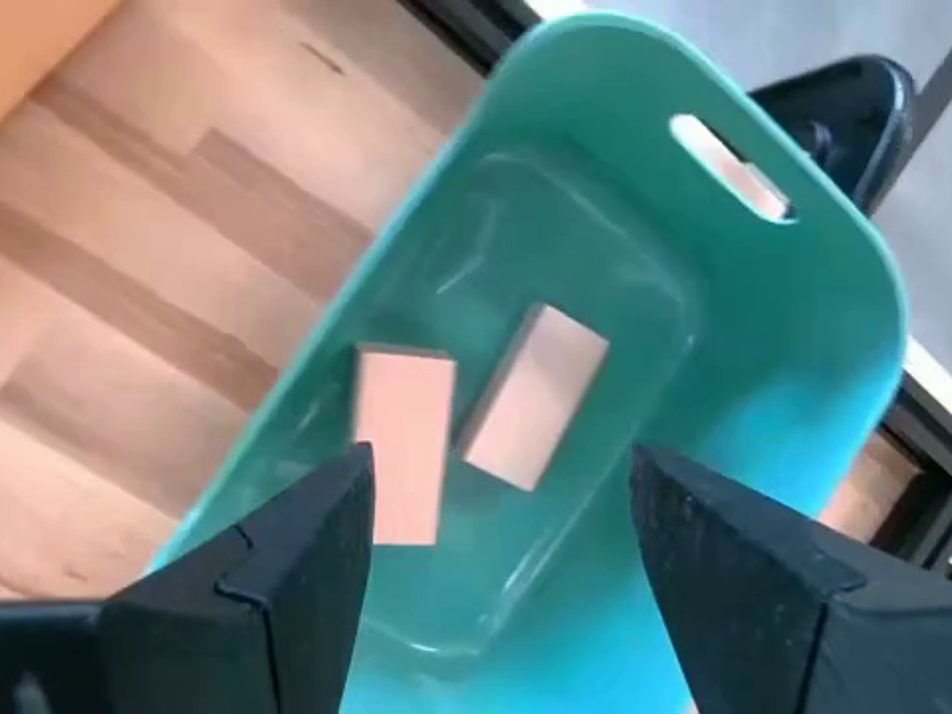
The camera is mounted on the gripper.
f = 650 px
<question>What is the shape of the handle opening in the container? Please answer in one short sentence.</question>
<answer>The handle opening is an elongated slot with rounded ends.</answer>
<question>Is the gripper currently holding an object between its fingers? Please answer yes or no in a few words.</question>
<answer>No, it is not.</answer>
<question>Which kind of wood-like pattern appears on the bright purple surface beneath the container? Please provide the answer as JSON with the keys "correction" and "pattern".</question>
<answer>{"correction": "The surface is not bright purple; it is light brown.", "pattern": "wood planks in lighter and darker tones"}</answer>
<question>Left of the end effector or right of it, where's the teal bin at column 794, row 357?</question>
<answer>right</answer>
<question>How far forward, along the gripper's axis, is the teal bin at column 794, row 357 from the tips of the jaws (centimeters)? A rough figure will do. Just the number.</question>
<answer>10</answer>
